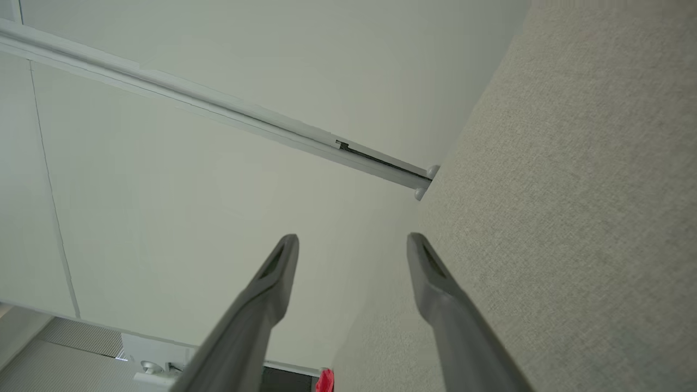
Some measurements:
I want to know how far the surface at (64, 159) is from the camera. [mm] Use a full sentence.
The distance between the lens and the surface at (64, 159) is 714 millimetres.

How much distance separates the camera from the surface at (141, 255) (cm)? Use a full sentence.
Looking through the camera, the surface at (141, 255) is about 88.3 centimetres away.

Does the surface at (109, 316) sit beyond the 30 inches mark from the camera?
Yes

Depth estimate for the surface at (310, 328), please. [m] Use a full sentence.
The surface at (310, 328) lies at roughly 1.077 metres from the camera.

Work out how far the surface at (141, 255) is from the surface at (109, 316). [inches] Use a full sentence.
From the surface at (141, 255) to the surface at (109, 316) it is 15.8 inches.

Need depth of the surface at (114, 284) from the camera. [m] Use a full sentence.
Seen from the camera, the surface at (114, 284) lies at a depth of 0.948 metres.

